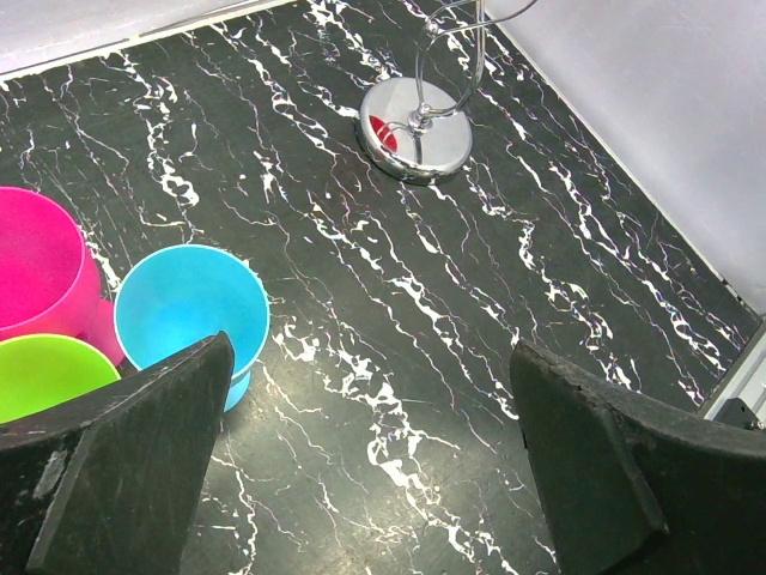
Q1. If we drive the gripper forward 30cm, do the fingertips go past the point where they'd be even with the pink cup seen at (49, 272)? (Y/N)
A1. Y

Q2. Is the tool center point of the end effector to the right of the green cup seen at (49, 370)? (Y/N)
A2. Y

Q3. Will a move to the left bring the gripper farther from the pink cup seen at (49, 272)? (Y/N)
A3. N

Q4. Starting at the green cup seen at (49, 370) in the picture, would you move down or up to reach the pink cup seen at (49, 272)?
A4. up

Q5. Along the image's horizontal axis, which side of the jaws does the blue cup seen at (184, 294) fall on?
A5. left

